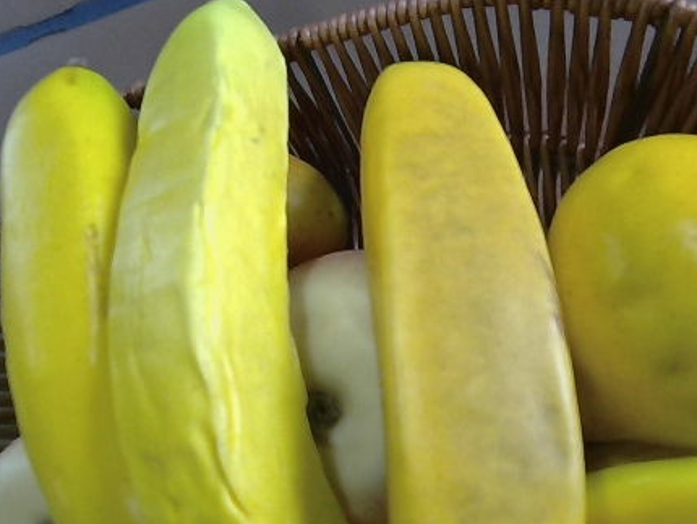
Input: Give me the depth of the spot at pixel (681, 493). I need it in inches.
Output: The camera is 6.1 inches from the spot at pixel (681, 493).
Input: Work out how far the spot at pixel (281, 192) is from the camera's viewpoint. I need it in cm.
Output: About 18.0 centimeters.
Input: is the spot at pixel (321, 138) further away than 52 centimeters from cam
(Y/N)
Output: N
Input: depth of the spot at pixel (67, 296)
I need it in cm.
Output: Somewhere near 18.2 centimeters.
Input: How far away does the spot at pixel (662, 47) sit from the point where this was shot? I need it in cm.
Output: Depth: 19.1 centimeters.
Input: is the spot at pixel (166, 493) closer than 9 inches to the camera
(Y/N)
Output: Y
